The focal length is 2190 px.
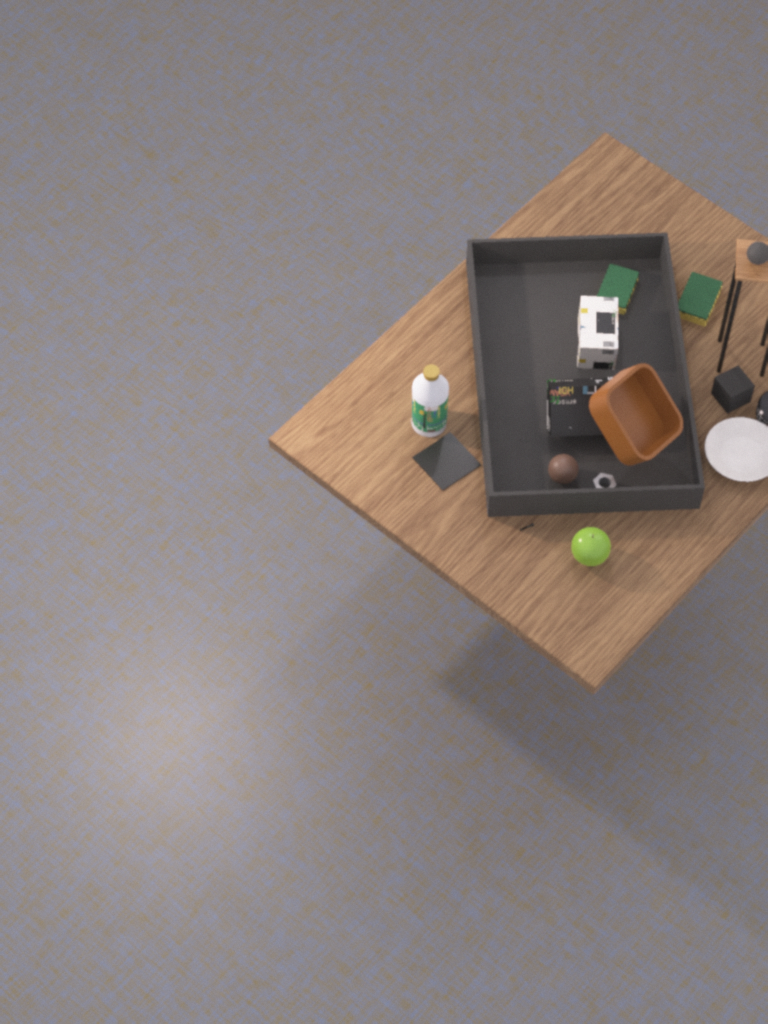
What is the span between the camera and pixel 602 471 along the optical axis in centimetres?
415.3

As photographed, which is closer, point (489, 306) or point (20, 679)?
point (489, 306)

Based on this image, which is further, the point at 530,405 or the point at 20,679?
the point at 20,679

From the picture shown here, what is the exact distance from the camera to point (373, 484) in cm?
413.8

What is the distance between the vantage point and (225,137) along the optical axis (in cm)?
542.4

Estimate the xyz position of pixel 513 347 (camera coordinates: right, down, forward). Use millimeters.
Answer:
(255, -323, 4301)

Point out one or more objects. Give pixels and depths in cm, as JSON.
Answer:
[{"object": "sponge", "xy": [619, 285], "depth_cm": 435.0}, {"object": "ball", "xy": [757, 253], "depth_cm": 399.3}]

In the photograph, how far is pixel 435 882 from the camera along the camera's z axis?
441.0 cm

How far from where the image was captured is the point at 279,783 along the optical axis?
4.521 meters

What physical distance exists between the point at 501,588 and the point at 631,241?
812mm

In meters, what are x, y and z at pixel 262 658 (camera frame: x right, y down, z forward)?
(-0.259, 0.313, 4.671)

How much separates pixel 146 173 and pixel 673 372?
5.504ft

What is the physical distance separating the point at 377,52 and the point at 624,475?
186.2 cm

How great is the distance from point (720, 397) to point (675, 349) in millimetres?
135

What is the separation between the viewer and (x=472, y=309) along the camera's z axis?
14.052 ft

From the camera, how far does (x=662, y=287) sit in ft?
14.370

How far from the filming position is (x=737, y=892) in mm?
4403
